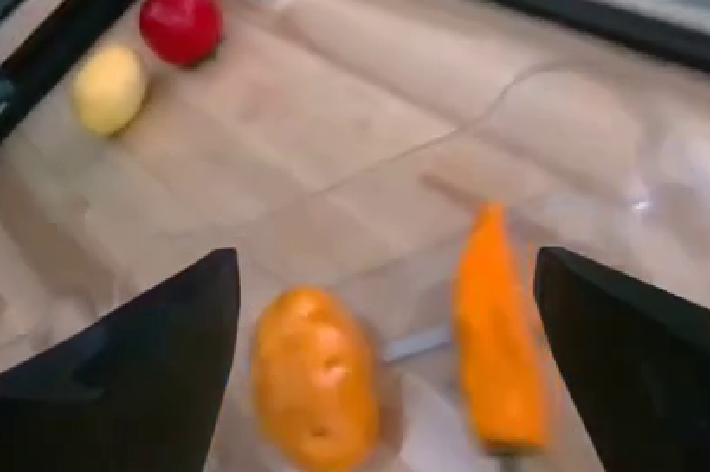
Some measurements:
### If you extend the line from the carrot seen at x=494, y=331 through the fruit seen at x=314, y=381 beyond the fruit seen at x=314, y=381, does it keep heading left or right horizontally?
left

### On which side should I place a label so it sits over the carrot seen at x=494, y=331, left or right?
right

